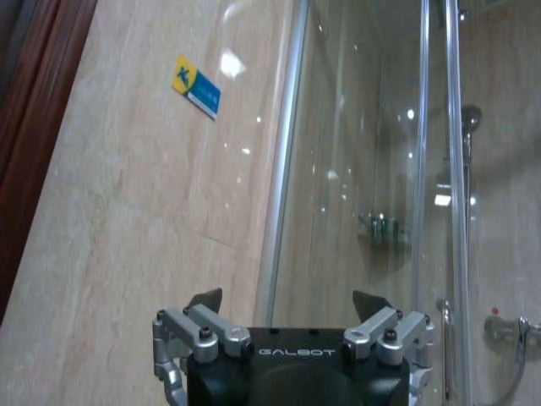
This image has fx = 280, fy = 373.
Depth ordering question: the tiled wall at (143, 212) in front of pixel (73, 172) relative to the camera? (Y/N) N
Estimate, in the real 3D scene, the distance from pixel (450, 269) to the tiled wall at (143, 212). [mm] 581
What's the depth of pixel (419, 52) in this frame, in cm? 67.6
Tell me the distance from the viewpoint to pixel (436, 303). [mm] 514
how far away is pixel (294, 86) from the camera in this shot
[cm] 84.9
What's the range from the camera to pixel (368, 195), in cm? 74.5
